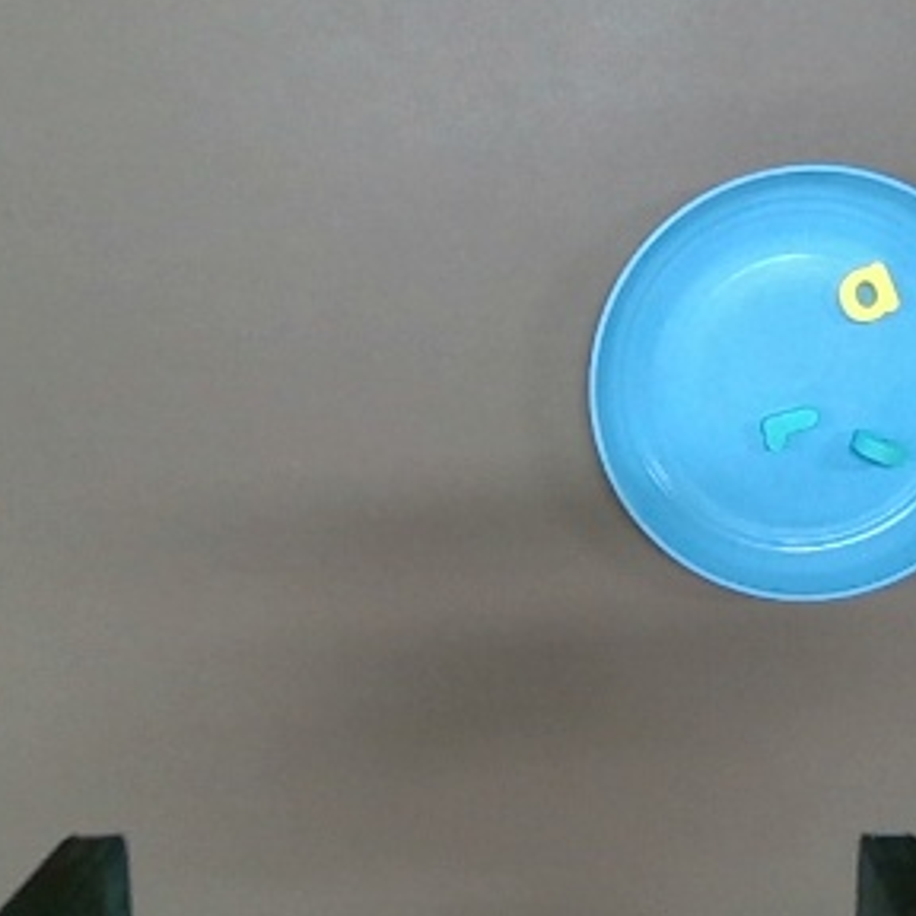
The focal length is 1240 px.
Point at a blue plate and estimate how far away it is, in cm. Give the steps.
Pixel: (739, 373)
Edge pixels: (809, 166), (809, 599)
Apparent size = 599 − 166 = 433 px
Physical size ≈ 19.6 cm
Depth = focal length × physical size ÷ apparent size = 1240 × 19.6 ÷ 433 = 56.1 cm
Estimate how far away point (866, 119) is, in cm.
55.9
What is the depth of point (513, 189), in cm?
56.4
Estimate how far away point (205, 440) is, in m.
0.582
